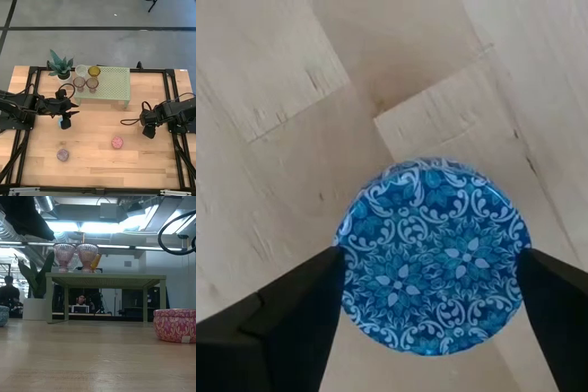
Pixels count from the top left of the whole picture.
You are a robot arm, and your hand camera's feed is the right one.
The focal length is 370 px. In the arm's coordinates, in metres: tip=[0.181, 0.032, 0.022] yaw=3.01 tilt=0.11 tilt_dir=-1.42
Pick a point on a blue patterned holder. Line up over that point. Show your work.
Blue patterned holder: at (433, 259)
Spot straight below the gripper: (437, 264)
Gap right in the image ≈ -0.001 m
Gap up in the image ≈ 0.002 m
Image right, in the arm's axes = (cos(yaw), sin(yaw)) = (cos(3.01), sin(3.01)) = (-0.991, 0.131)
Image up, in the arm's axes = (-sin(yaw), cos(yaw)) = (-0.131, -0.991)
Move = gap right × image right + gap up × image up = -0.001 × (-0.991, 0.131) + 0.002 × (-0.131, -0.991) = (0.001, -0.002) m
New position = tip + move = (0.181, 0.032) + (0.001, -0.002) = (0.182, 0.030) m
Length of the move = √(0.001² + (-0.002)²) = 0.002 m
Lined up before moving (within 0.02 m)? 0.002 < 0.02, so yes
